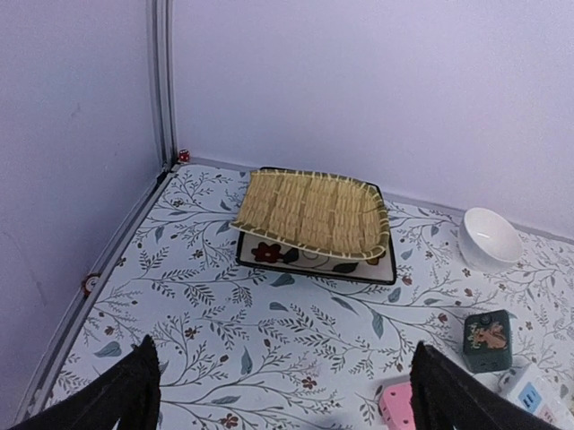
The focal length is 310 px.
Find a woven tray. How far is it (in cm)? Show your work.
Location: (324, 214)
Endpoints: (246, 196), (389, 228)
Apparent size = sqrt((389 - 246)**2 + (228 - 196)**2) = 147 px
Real size ~ 20.6 cm
Distance = focal length * real size / apparent size = 310 * 20.6 / 147 = 43.4 cm
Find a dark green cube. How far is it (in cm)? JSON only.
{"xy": [487, 351], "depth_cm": 25.8}
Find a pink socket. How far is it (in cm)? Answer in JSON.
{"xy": [395, 399], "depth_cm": 25.7}
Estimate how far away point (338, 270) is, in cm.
37.8
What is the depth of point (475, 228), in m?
0.437
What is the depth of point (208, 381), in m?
0.272
